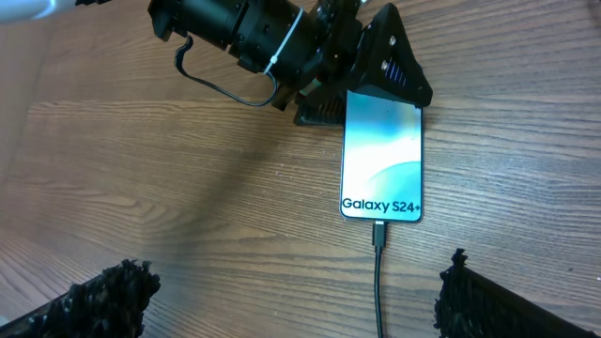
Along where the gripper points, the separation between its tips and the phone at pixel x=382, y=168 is 8in.
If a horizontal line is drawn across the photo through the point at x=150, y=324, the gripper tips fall above it.
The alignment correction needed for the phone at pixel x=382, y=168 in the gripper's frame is 3in to the right and 2in down.
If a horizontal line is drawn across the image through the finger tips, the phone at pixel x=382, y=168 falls above it.
